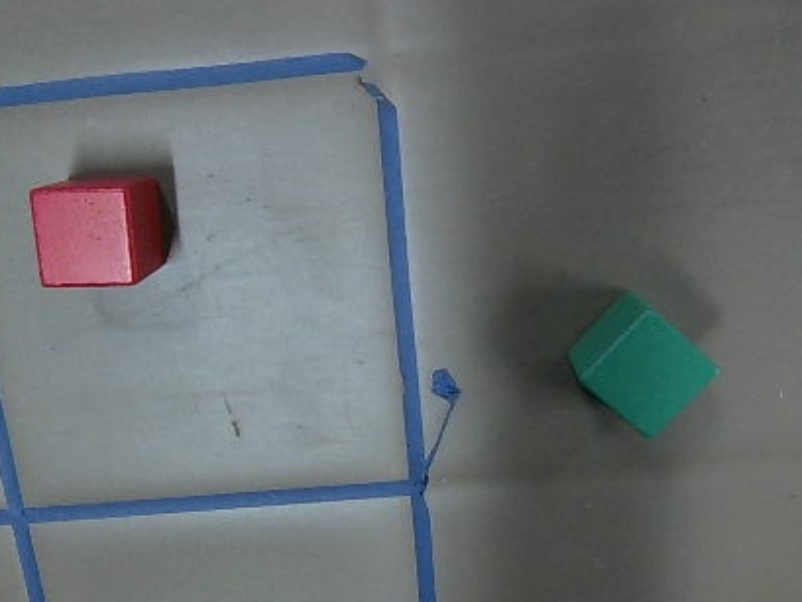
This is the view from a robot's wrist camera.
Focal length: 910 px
The width of the red block is sixty-one millimetres.
